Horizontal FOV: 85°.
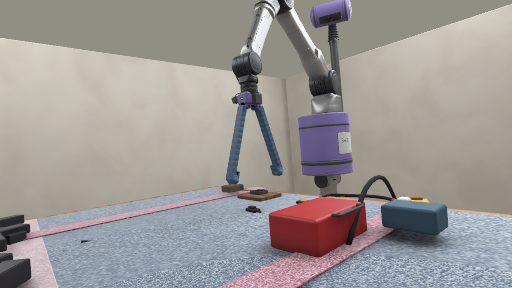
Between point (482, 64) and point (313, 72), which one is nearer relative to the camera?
point (313, 72)

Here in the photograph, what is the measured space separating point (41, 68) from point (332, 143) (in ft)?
6.635

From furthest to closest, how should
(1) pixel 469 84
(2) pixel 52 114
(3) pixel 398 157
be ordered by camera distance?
(3) pixel 398 157
(1) pixel 469 84
(2) pixel 52 114

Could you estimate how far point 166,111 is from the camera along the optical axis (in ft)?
8.215

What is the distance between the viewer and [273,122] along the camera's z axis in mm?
3364

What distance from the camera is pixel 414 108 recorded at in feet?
7.858

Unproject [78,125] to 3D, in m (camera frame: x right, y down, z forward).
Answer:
(-1.313, -0.137, 2.060)

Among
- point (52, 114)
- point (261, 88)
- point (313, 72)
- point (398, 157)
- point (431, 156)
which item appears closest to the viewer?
point (313, 72)

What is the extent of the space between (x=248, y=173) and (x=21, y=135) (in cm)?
195.2

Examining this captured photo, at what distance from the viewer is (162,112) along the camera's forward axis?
247.9 centimetres

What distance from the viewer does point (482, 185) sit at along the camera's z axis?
207.0 centimetres

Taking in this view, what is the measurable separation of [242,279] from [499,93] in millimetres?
2363

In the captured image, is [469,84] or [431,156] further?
[431,156]

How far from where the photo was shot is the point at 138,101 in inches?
92.53

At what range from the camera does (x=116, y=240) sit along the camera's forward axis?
80.9cm

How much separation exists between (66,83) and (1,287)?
191.8 centimetres

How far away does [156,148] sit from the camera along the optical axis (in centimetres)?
242.6

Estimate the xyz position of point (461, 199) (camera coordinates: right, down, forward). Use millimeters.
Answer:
(1604, 433, 2173)

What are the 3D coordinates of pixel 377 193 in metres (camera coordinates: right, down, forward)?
(1.171, 0.477, 2.683)

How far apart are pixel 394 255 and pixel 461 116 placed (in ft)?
6.884

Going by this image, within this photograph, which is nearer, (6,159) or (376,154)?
(6,159)

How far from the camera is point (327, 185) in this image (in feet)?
5.183

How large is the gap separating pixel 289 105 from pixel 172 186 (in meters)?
1.755
